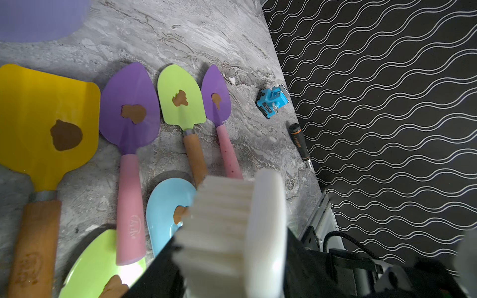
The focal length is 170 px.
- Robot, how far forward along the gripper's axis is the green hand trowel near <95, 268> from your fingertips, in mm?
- 27 millimetres
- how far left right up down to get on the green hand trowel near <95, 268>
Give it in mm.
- left by 132 millimetres, down by 84 millimetres
